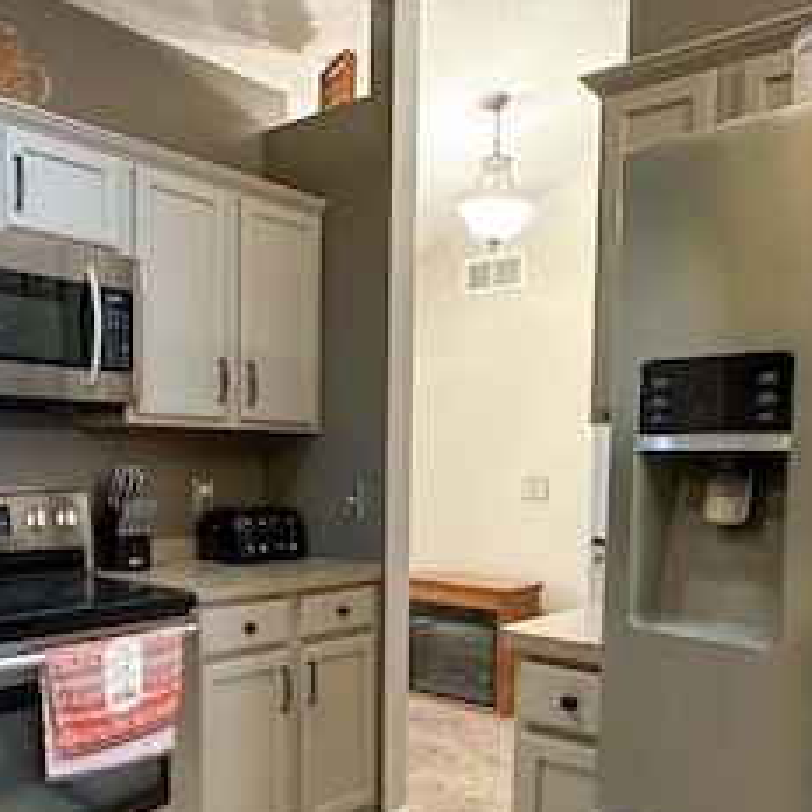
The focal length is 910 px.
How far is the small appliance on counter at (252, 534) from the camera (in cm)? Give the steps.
Edges: (196, 537), (308, 534)
Real size ≈ 40.8 cm
Size in the image = √((308 − 196)² + (537 − 534)²) = 112 px
Depth = focal length × real size ÷ size in the image = 910 × 40.8 ÷ 112 = 331.5 cm
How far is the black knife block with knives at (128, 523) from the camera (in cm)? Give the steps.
Edges: (128, 464), (122, 570)
Real size ≈ 35.6 cm
Size in the image = √((128 − 122)² + (570 − 464)²) = 106 px
Depth = focal length × real size ÷ size in the image = 910 × 35.6 ÷ 106 = 305.6 cm
